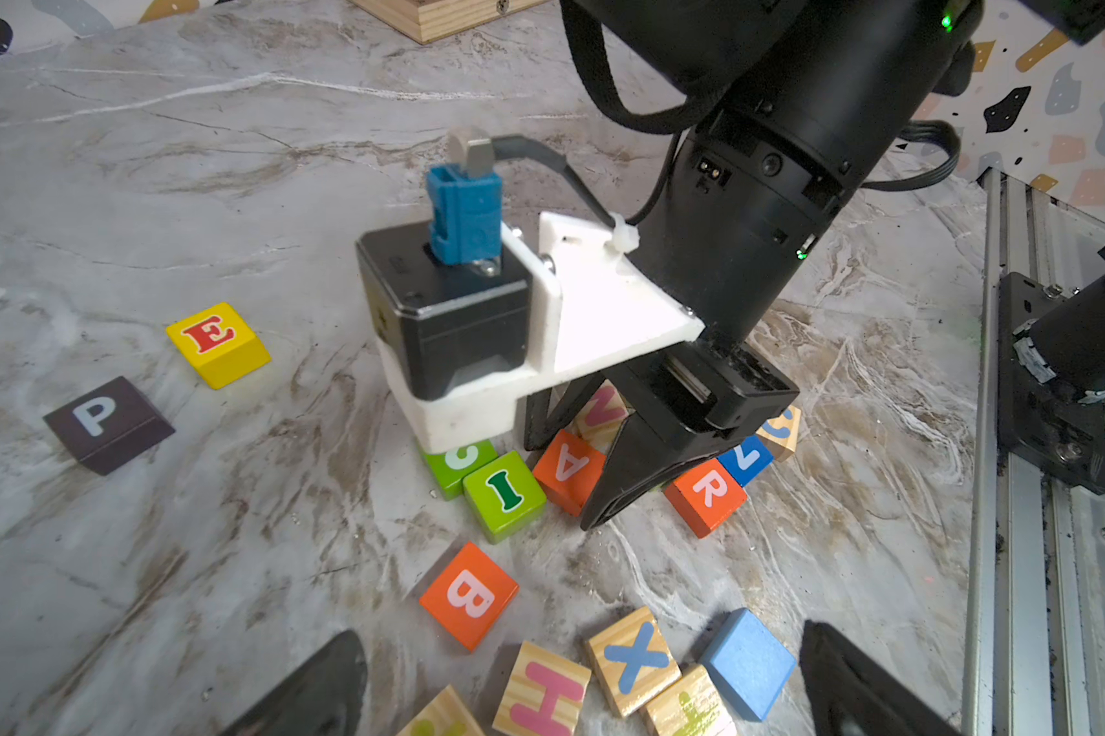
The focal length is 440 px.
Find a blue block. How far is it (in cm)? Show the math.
Position in the image: (747, 660)
Opposite edges: (721, 693), (776, 639)
Size in pixels = sqrt((776 - 721)**2 + (693 - 639)**2) = 77 px
True size ~ 3.3 cm
Distance from the camera = focal length * true size / size in pixels = 440 * 3.3 / 77 = 18.9 cm
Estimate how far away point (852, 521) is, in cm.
25.0
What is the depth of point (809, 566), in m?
0.231
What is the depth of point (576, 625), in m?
0.196
